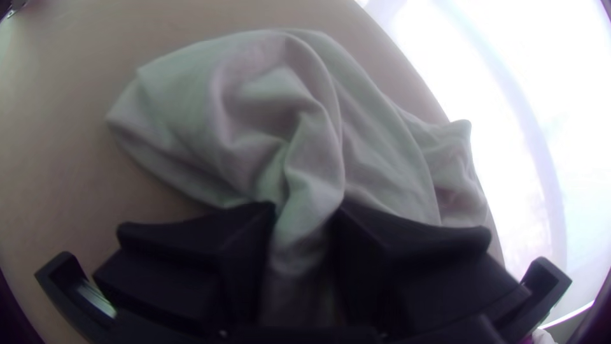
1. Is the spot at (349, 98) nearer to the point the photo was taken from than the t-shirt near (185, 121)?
no
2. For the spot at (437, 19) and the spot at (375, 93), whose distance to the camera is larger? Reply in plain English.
The spot at (437, 19) sits farther back.
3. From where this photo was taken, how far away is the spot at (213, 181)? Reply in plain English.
Somewhere near 82mm.
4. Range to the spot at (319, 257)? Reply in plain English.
The camera is 83mm from the spot at (319, 257).
